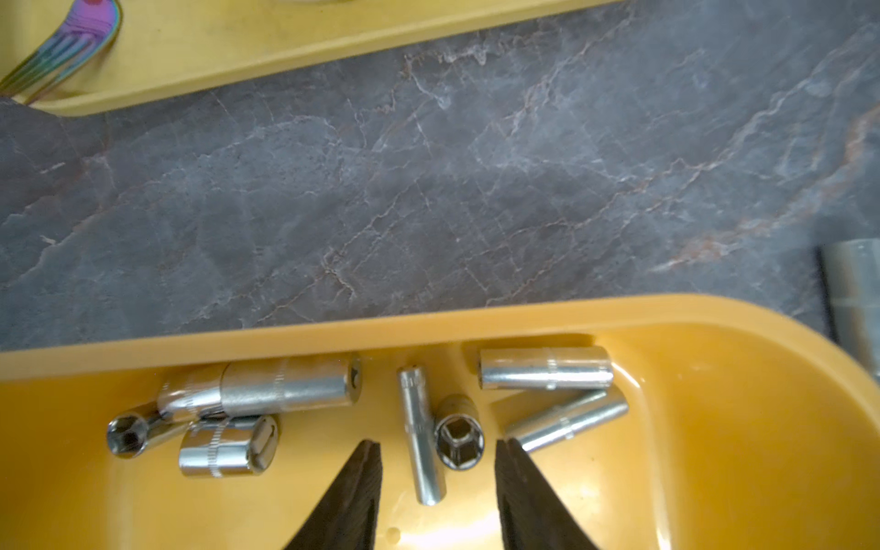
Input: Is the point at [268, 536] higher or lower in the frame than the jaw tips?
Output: lower
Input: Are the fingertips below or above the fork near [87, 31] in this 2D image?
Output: below
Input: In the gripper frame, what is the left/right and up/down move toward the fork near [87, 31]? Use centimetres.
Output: left 15.2cm, then up 11.8cm
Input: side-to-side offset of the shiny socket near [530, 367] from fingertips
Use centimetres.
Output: right 3.4cm
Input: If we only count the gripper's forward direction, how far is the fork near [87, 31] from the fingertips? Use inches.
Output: about 4.0in
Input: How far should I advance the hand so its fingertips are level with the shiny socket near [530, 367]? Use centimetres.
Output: about 2.4cm
